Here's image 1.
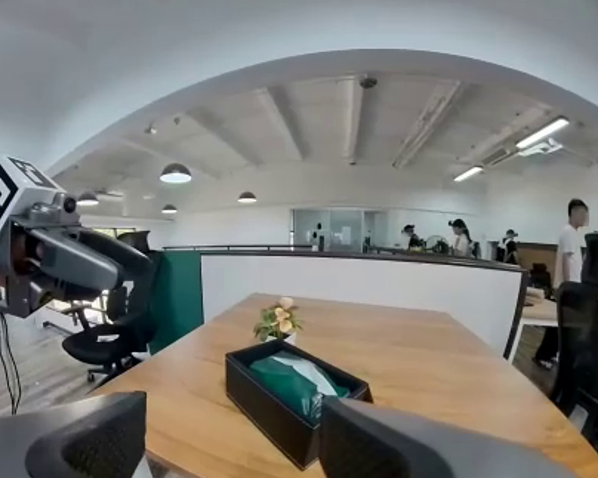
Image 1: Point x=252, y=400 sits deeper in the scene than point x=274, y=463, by 7.6 centimetres.
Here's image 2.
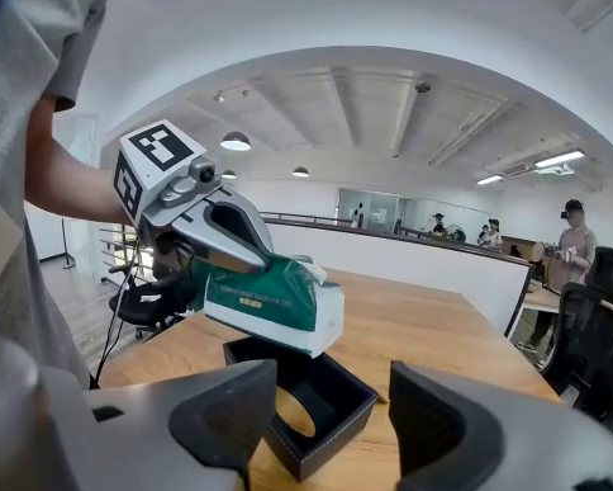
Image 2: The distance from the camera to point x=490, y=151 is 336.7 centimetres.
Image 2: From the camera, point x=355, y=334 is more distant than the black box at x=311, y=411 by 22.8 centimetres.
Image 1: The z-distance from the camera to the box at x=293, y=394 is 27.5 centimetres.
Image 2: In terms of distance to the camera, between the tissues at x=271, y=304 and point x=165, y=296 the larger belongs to point x=165, y=296.
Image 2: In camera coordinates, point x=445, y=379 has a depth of 5.1 centimetres.
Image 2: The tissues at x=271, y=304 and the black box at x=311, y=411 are 23.0 centimetres apart.
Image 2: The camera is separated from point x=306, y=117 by 461.1 centimetres.
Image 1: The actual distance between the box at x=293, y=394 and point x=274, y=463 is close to 10.4 centimetres.
